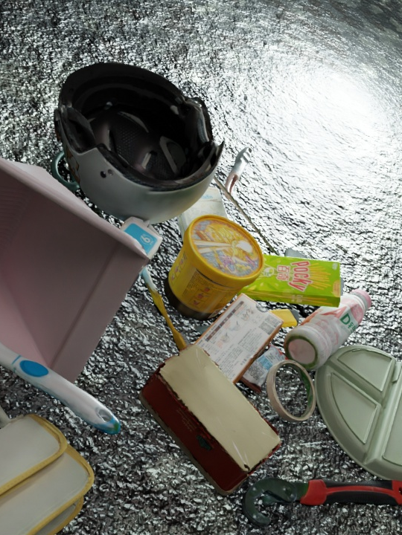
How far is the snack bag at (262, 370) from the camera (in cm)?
95.7
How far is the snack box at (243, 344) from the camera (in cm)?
93.9
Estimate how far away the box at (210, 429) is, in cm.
83.0
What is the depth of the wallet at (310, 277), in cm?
113.9
